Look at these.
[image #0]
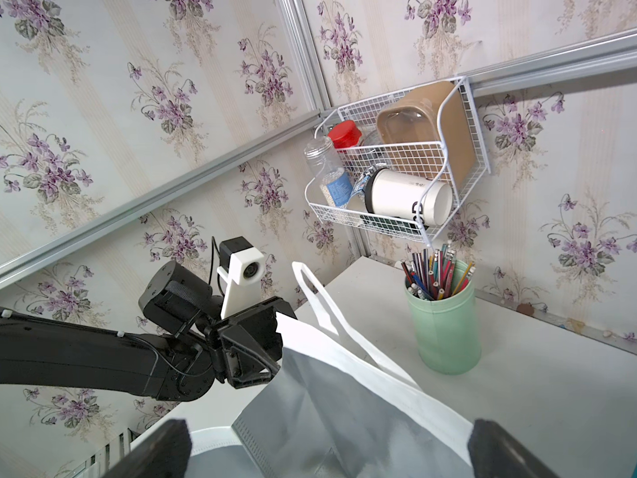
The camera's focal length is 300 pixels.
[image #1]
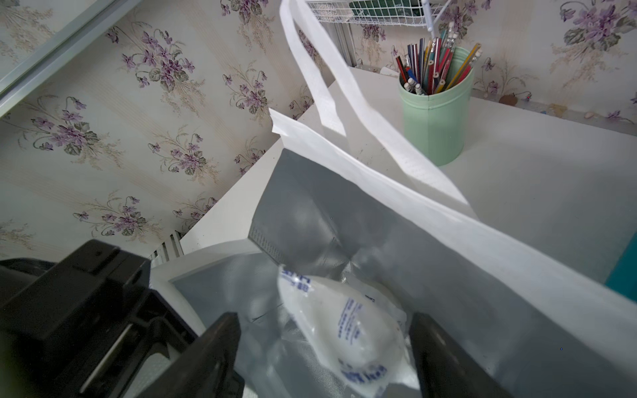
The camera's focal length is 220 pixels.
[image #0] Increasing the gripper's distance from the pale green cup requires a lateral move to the left.
